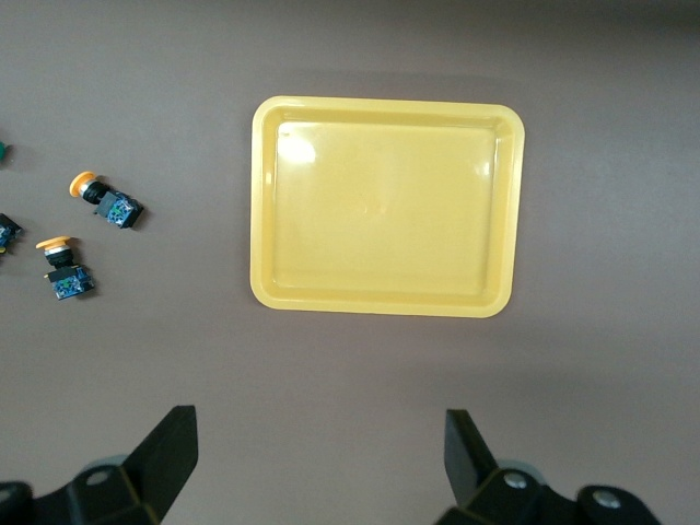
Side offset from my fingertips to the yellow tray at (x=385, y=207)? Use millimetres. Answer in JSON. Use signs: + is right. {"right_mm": 58}
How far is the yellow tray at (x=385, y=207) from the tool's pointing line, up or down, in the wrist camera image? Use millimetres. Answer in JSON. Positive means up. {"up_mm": 88}
